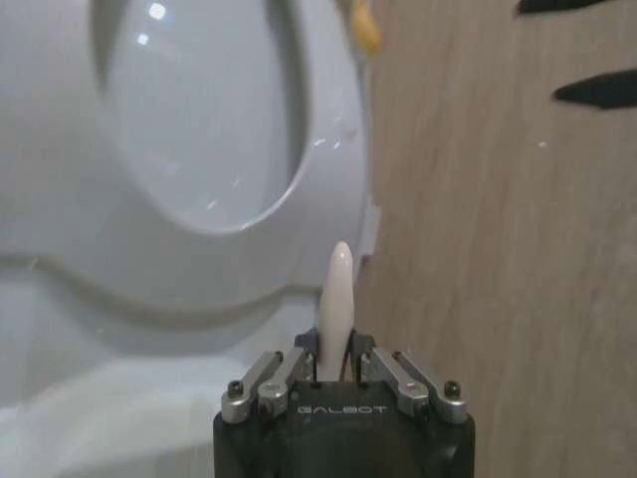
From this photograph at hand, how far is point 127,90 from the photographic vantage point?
0.295 meters

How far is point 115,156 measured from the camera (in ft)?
0.791

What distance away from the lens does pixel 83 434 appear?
0.841 ft

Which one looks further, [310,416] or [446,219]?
[446,219]

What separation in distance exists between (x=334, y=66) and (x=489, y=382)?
0.469 meters

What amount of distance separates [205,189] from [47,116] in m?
0.134

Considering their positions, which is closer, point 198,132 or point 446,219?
point 198,132

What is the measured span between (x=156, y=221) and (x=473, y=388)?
0.552 m

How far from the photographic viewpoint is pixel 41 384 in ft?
0.832

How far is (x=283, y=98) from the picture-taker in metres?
0.378

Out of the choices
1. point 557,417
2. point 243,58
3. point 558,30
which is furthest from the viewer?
point 558,30

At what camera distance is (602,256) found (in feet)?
1.507

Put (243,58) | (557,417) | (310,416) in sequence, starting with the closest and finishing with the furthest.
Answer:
(310,416) → (243,58) → (557,417)

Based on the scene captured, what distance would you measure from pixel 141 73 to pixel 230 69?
89mm

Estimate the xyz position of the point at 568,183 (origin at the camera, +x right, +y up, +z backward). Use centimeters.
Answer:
(39.2, 7.1, -50.3)

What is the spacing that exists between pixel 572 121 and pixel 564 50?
0.323 ft

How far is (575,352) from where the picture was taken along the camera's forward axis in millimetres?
468

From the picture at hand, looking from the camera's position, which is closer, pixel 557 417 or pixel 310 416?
pixel 310 416

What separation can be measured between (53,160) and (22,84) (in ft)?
0.123

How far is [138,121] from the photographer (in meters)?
0.299

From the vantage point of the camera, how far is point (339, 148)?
1.218 ft

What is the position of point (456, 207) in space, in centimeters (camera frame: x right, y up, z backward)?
(27.3, 5.4, -64.5)

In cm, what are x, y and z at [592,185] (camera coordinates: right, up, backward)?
(41.0, 6.6, -47.9)
